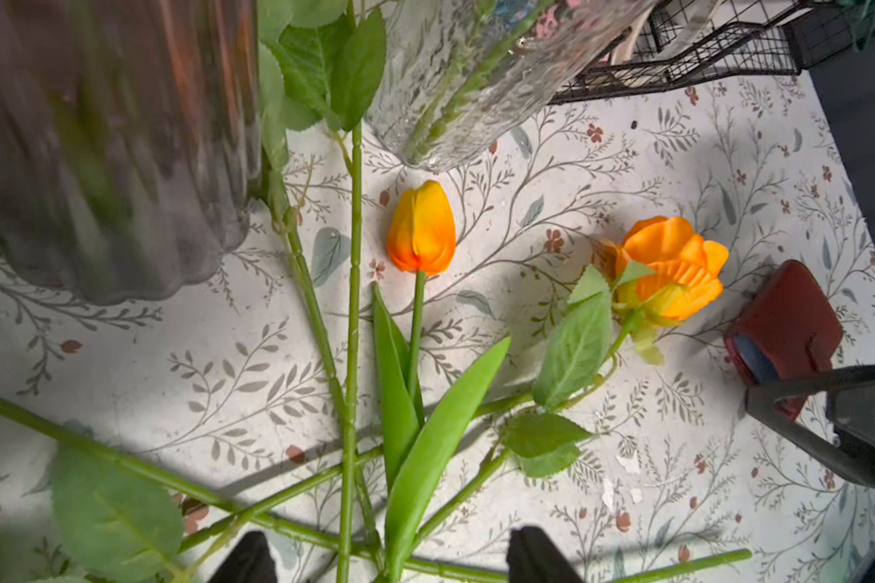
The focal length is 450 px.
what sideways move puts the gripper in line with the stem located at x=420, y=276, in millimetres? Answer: 17 mm right
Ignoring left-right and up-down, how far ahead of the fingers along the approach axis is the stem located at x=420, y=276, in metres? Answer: 0.138 m
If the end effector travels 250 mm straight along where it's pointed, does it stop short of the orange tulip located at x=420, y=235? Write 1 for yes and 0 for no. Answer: 0
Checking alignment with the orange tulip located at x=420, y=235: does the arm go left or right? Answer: right
